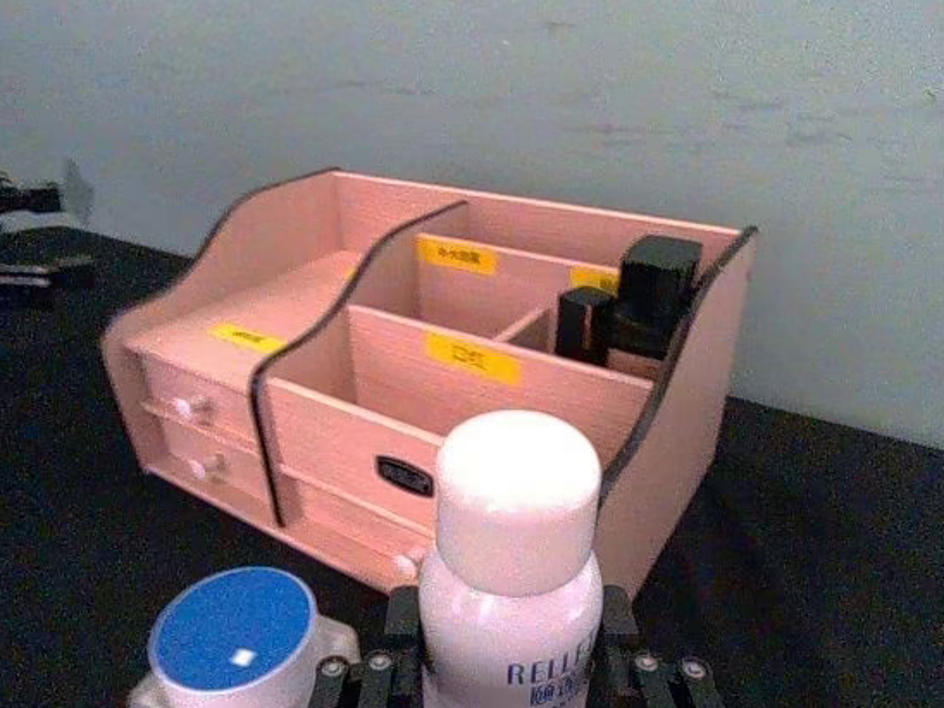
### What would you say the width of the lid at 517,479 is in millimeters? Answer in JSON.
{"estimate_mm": 30}

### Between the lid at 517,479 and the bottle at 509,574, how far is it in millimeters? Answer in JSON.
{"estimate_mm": 20}

